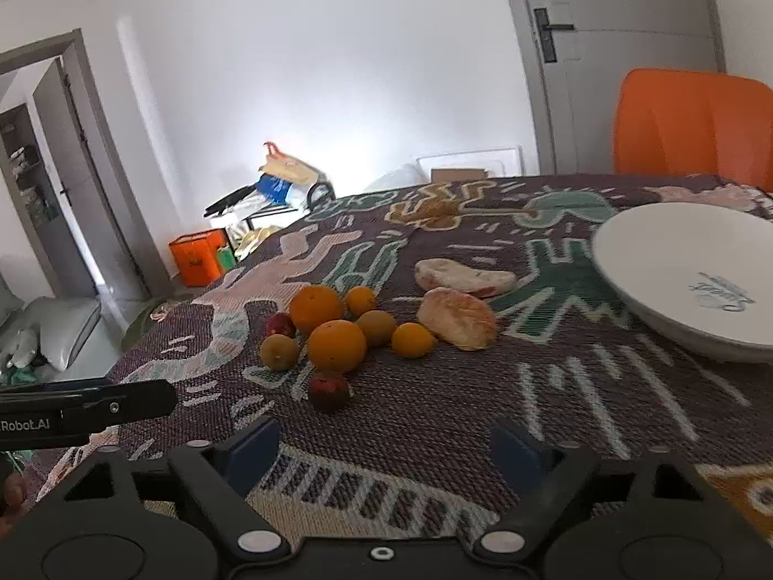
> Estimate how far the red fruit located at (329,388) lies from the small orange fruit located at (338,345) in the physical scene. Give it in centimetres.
3.2 cm.
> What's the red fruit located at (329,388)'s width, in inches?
1.0 in.
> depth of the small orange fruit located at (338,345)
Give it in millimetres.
260 mm.
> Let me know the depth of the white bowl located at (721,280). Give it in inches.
9.4 in.
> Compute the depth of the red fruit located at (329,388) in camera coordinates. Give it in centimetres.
24.0 cm.
